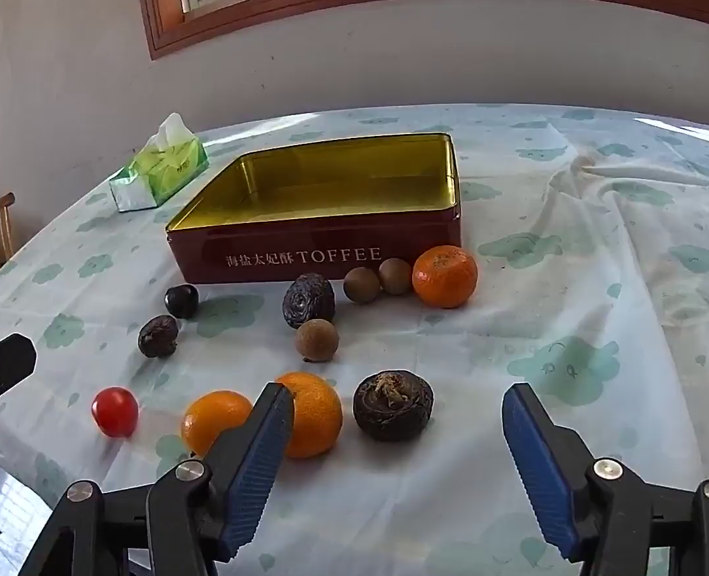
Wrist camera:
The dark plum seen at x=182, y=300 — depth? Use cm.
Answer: around 28.3 cm
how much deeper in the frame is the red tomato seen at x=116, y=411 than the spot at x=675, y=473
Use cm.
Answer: around 7.7 cm
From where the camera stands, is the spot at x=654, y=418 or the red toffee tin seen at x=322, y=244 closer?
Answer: the spot at x=654, y=418
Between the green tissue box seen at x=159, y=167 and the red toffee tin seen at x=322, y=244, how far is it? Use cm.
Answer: around 35.2 cm
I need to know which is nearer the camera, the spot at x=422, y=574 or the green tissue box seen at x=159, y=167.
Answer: the spot at x=422, y=574
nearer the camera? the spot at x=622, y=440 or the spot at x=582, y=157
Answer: the spot at x=622, y=440
